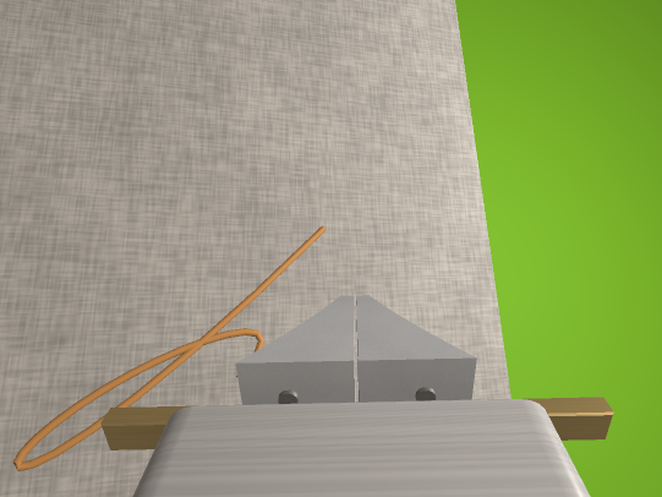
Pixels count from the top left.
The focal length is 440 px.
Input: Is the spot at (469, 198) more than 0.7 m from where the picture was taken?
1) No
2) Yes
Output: 1
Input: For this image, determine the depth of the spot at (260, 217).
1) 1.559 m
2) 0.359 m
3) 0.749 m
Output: 2
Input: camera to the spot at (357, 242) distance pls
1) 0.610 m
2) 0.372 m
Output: 2
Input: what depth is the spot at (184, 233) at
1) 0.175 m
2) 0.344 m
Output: 2
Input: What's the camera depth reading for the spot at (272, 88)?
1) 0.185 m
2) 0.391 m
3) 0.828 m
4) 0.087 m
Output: 2
